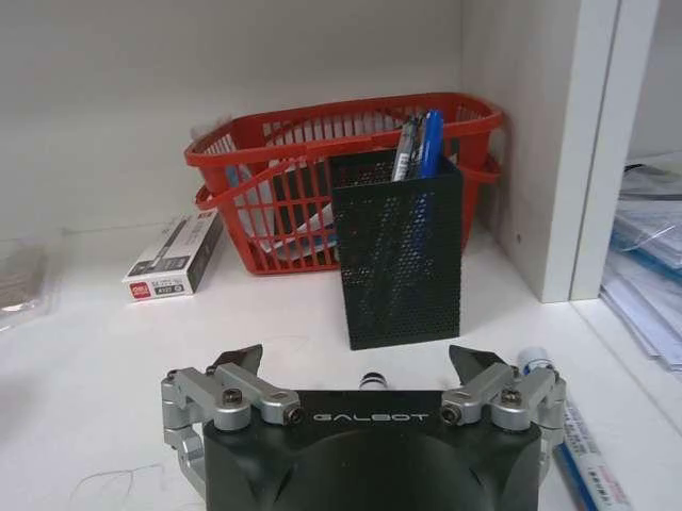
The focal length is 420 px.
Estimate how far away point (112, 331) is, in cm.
32.5
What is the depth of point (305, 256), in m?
0.356
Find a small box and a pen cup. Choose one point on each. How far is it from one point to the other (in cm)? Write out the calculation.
Small box: pixel (168, 268), depth ≈ 35.9 cm
Pen cup: pixel (399, 228), depth ≈ 23.4 cm
Difference across the image ≈ 18.1 cm
Depth difference = 35.9 - 23.4 = 12.5 cm
Total distance = √(difference across the image² + depth difference²) = √(18.1² + 12.5²) = 22.0 cm
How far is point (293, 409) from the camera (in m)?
0.121
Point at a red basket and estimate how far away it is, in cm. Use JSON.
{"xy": [263, 167], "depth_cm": 31.4}
